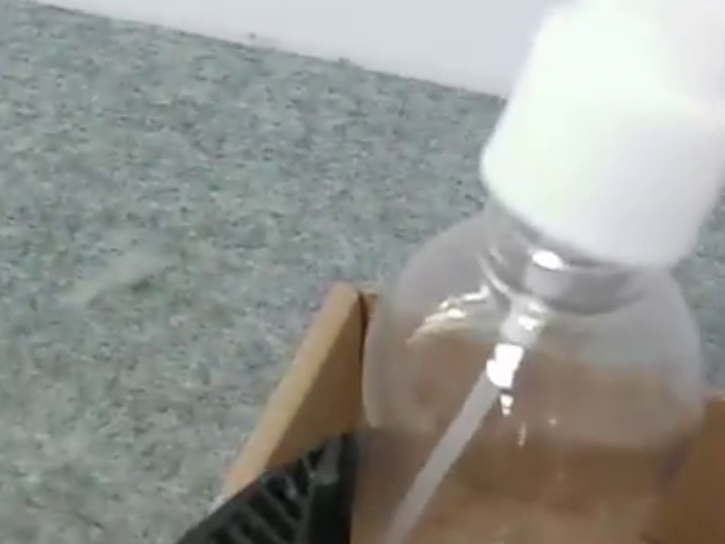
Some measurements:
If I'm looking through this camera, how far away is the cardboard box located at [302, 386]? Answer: ~5.8 in
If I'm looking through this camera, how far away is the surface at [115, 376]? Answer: ~8.3 in
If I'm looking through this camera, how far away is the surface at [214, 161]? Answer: ~10.5 in
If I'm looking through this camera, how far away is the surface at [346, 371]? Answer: ~6.4 in
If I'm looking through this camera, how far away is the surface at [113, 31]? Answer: ~12.3 in
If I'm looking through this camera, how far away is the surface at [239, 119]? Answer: ~11.1 in
